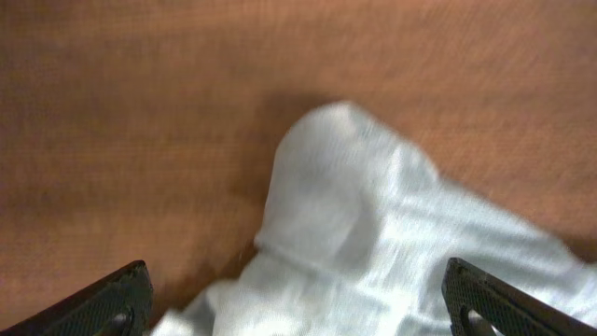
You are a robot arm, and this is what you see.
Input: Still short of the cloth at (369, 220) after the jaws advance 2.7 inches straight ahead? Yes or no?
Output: no
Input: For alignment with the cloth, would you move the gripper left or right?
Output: right
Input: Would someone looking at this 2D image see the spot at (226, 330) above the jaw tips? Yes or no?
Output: no
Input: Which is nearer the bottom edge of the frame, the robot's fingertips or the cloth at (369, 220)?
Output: the robot's fingertips
